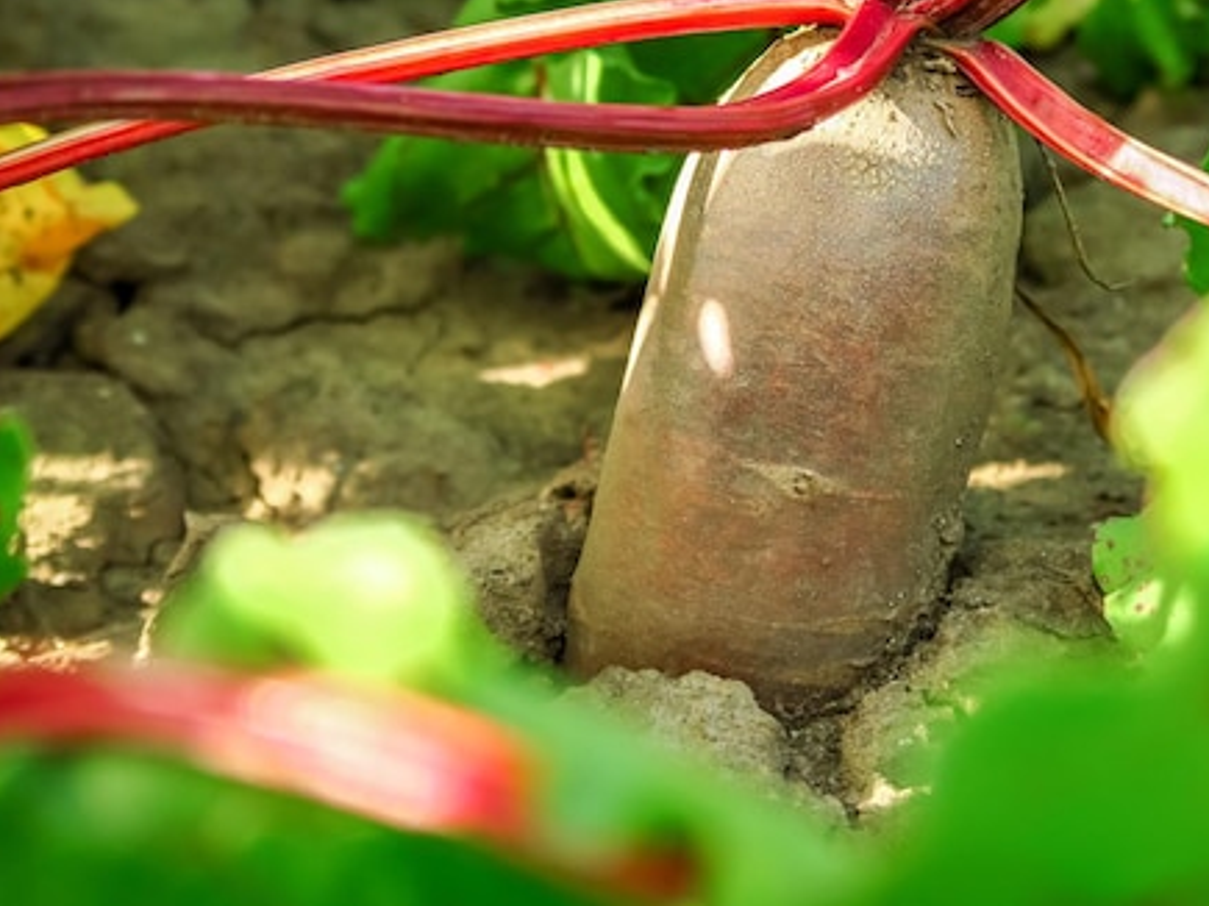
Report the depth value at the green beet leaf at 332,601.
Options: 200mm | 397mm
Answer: 397mm
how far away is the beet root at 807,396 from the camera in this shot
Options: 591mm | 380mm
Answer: 591mm
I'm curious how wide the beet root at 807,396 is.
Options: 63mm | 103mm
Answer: 63mm
